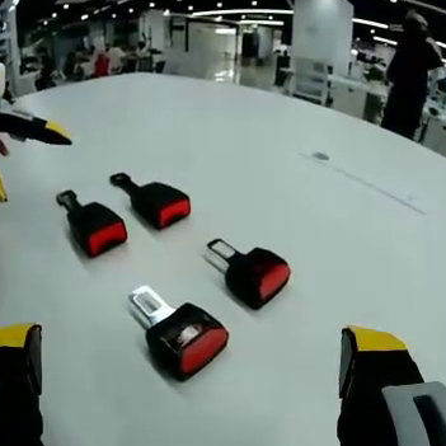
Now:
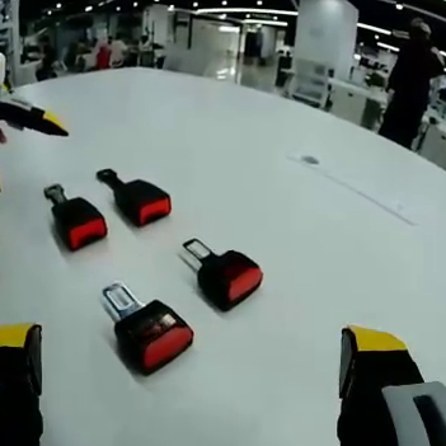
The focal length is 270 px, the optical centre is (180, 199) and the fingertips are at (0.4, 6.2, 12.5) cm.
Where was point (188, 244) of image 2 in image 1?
[212, 244]
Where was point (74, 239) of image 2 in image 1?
[93, 245]
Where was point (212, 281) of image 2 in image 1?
[242, 280]
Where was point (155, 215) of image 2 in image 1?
[175, 217]
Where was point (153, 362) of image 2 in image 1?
[189, 367]
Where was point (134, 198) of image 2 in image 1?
[152, 201]
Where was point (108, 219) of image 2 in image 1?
[127, 223]
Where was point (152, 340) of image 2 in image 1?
[188, 344]
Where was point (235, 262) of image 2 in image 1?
[262, 259]
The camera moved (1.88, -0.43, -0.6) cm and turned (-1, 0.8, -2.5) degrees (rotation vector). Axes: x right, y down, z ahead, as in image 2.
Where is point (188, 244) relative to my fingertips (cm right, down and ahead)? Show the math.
Same point in image 1: (212, 244)
Lens distortion: small
Corrected for the turn = (212, 244) rotated by (1, -0.8, 2.5) degrees = (206, 240)
Parallax in x = 206 - 188 = 18 px
Pixels from centre = 206 - 180 = 26 px
Depth = (focal length * move right - pixels from centre * move ahead) / parallax = (270 * 1.88 - 26 * (-0.6)) / 18 = (507.6 - (-15.6)) / 18 = 523.2 / 18 = 29.1 cm
Right of the camera = (x - centre x) * depth / focal length = (188 - 180) * 29.1 / 270 = 0.9 cm
Down from the camera = (y - centre y) * depth / focal length = (244 - 199) * 29.1 / 270 = 4.8 cm
From the fingertips = (right, down, depth) - fingertips = (0.9, 4.8, 29.1) - (0.4, 6.2, 12.5) = (0.5, -1.4, 16.6) cm
Would closing now pinch that exact spot? no
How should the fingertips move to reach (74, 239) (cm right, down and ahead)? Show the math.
Same point in image 1: (93, 245)
Lens distortion: too large to triangulate
Depth by eye ≈ 27.4 cm
Right of the camera ≈ -11.5 cm
Down from the camera ≈ 4.3 cm
From the fingertips = (right, down, depth) - fingertips = (-11.5, 4.3, 27.4) - (0.4, 6.2, 12.5) = (-11.9, -1.9, 14.9) cm
Would closing now pinch that exact spot? no
